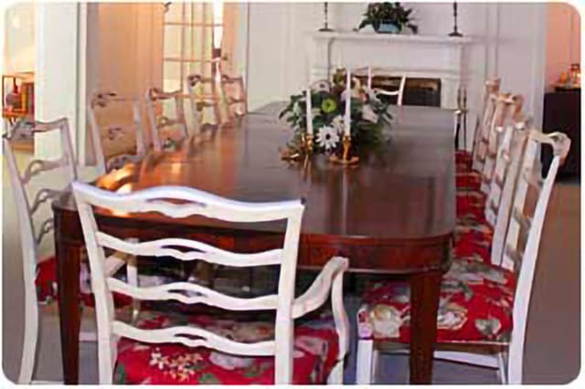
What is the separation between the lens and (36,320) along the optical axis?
286 cm

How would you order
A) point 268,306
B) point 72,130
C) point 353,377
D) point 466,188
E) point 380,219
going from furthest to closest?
point 72,130 > point 466,188 > point 353,377 > point 380,219 > point 268,306

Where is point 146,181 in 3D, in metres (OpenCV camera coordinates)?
(-0.42, -0.04, 2.80)

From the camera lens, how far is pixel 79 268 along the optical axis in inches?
92.7

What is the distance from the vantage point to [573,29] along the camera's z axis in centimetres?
838

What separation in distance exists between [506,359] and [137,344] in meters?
1.10

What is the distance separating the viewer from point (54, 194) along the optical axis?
3.01 m

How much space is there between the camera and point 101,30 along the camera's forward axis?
7.65 m

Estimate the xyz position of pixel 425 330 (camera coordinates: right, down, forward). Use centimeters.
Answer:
(31, 32, 226)

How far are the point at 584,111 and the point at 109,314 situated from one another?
5.23 ft

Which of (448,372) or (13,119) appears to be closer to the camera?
(448,372)

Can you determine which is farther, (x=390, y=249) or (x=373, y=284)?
(x=373, y=284)

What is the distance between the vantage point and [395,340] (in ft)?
8.33

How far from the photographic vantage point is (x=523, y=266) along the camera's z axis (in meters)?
2.64

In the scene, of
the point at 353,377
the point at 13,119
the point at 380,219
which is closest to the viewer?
the point at 380,219

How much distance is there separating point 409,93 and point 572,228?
2569 mm

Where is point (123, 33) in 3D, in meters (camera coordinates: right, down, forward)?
(-1.44, -1.38, 8.31)

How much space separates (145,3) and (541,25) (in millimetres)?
3543

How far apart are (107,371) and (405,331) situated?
79 cm

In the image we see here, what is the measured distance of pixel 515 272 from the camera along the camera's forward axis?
282cm

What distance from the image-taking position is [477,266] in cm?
289

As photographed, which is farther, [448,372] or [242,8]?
[242,8]

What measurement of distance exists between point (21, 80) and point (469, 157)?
583cm
